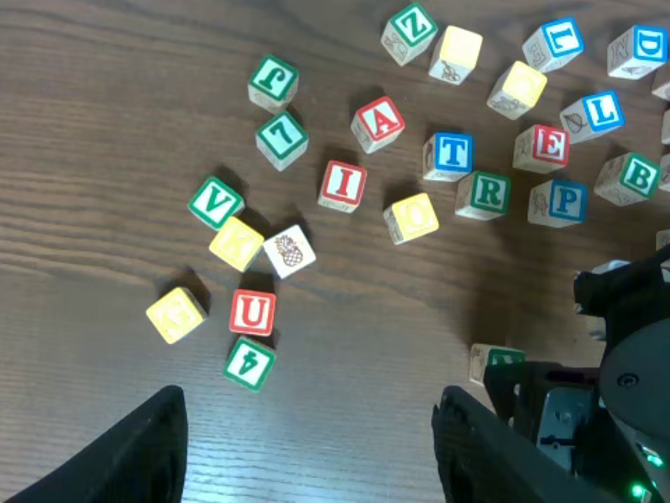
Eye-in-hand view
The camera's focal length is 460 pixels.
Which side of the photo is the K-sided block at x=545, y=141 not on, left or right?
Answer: left
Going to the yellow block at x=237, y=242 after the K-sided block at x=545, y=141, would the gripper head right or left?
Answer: left
